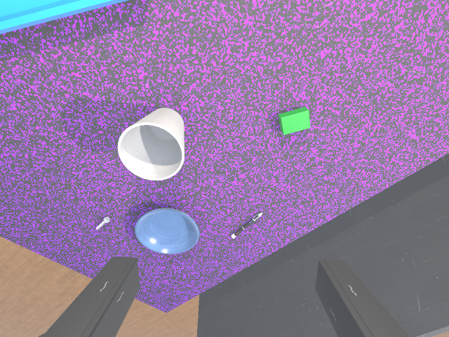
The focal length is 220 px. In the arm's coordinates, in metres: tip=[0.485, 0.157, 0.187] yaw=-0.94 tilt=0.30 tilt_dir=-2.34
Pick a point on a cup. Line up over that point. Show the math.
Cup: at (153, 145)
Going straight down, the gripper lands at: (218, 101)
Error right in the picture ≈ -0.100 m
Error up in the picture ≈ -0.058 m
Picture right, in the arm's axes = (cos(yaw), sin(yaw)) = (cos(-0.94), sin(-0.94)) = (0.590, -0.808)
Picture up, in the arm's axes = (-sin(yaw), cos(yaw)) = (0.808, 0.590)
Move = error right × picture right + error up × picture up = -0.100 × (0.590, -0.808) + (-0.058) × (0.808, 0.590) = (-0.106, 0.047) m
New position = tip + move = (0.485, 0.157) + (-0.106, 0.047) = (0.379, 0.204) m
Distance to move = √((-0.106)² + 0.047²) = 0.116 m
Lined up already (within 0.02 m)? 0.116 ≥ 0.02, so no
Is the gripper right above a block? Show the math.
Block: at (294, 121)
Going straight down, the gripper lands at: (218, 101)
Error right in the picture ≈ 0.114 m
Error up in the picture ≈ -0.026 m
Picture right, in the arm's axes = (cos(yaw), sin(yaw)) = (cos(-0.94), sin(-0.94)) = (0.590, -0.808)
Picture up, in the arm's axes = (-sin(yaw), cos(yaw)) = (0.808, 0.590)
Move = error right × picture right + error up × picture up = 0.114 × (0.590, -0.808) + (-0.026) × (0.808, 0.590) = (0.046, -0.107) m
New position = tip + move = (0.485, 0.157) + (0.046, -0.107) = (0.531, 0.050) m
Distance to move = √(0.046² + (-0.107)²) = 0.116 m
Lined up (within 0.02 m)? 0.116 ≥ 0.02, so no
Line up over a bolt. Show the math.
Bolt: at (103, 222)
Going straight down, the gripper lands at: (218, 101)
Error right in the picture ≈ -0.234 m
Error up in the picture ≈ -0.235 m
Picture right, in the arm's axes = (cos(yaw), sin(yaw)) = (cos(-0.94), sin(-0.94)) = (0.590, -0.808)
Picture up, in the arm's axes = (-sin(yaw), cos(yaw)) = (0.808, 0.590)
Move = error right × picture right + error up × picture up = -0.234 × (0.590, -0.808) + (-0.235) × (0.808, 0.590) = (-0.328, 0.050) m
New position = tip + move = (0.485, 0.157) + (-0.328, 0.050) = (0.157, 0.207) m
Distance to move = √((-0.328)² + 0.050²) = 0.332 m
Lined up already (within 0.02 m)? 0.332 ≥ 0.02, so no
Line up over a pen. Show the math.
Pen: at (247, 225)
Going straight down, the gripper lands at: (218, 101)
Error right in the picture ≈ 0.056 m
Error up in the picture ≈ -0.254 m
Picture right, in the arm's axes = (cos(yaw), sin(yaw)) = (cos(-0.94), sin(-0.94)) = (0.590, -0.808)
Picture up, in the arm's axes = (-sin(yaw), cos(yaw)) = (0.808, 0.590)
Move = error right × picture right + error up × picture up = 0.056 × (0.590, -0.808) + (-0.254) × (0.808, 0.590) = (-0.172, -0.195) m
New position = tip + move = (0.485, 0.157) + (-0.172, -0.195) = (0.313, -0.038) m
Distance to move = √((-0.172)² + (-0.195)²) = 0.260 m
Lined up already (within 0.02 m)? 0.260 ≥ 0.02, so no
